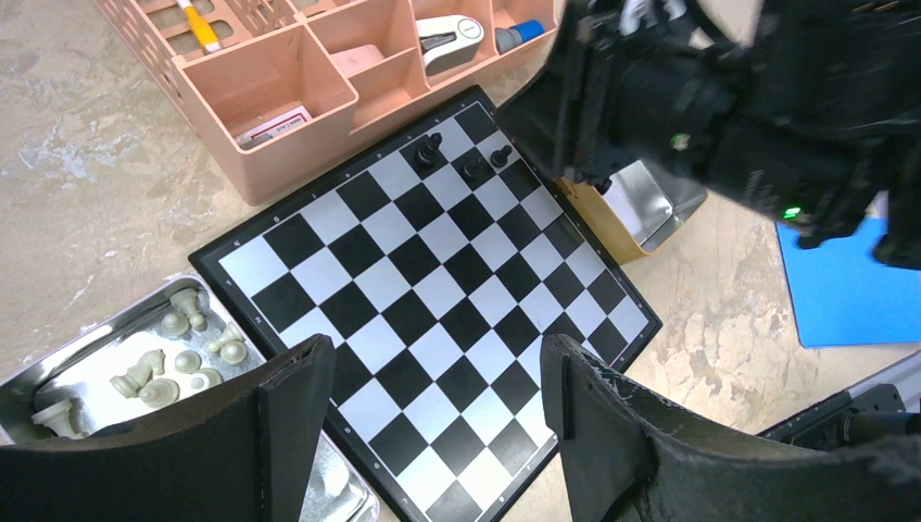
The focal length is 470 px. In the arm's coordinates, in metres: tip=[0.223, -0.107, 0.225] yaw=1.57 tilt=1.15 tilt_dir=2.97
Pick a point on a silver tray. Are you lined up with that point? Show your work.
Silver tray: pixel (68, 375)
Going straight down, the gripper lands at: (355, 378)
Gap right in the image ≈ -0.168 m
Gap up in the image ≈ -0.002 m
Image right, in the arm's axes = (cos(yaw), sin(yaw)) = (cos(1.57), sin(1.57)) = (0.001, 1.000)
Image up, in the arm's axes = (-sin(yaw), cos(yaw)) = (-1.000, 0.001)
Move = gap right × image right + gap up × image up = -0.168 × (0.001, 1.000) + (-0.002) × (-1.000, 0.001) = (0.002, -0.168) m
Target = tip + move = (0.223, -0.107) + (0.002, -0.168) = (0.225, -0.275) m
Length of the move = √(0.002² + (-0.168)²) = 0.168 m
Lined up (within 0.02 m)? 0.168 ≥ 0.02, so no
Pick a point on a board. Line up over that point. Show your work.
Board: pixel (432, 263)
Going straight down, the gripper lands at: (355, 378)
Gap right in the image ≈ 0.054 m
Gap up in the image ≈ 0.089 m
Image right, in the arm's axes = (cos(yaw), sin(yaw)) = (cos(1.57), sin(1.57)) = (0.001, 1.000)
Image up, in the arm's axes = (-sin(yaw), cos(yaw)) = (-1.000, 0.001)
Move = gap right × image right + gap up × image up = 0.054 × (0.001, 1.000) + 0.089 × (-1.000, 0.001) = (-0.089, 0.054) m
Target = tip + move = (0.223, -0.107) + (-0.089, 0.054) = (0.134, -0.053) m
Length of the move = √((-0.089)² + 0.054²) = 0.104 m
Lined up before moving (within 0.02 m)? 0.104 ≥ 0.02, so no
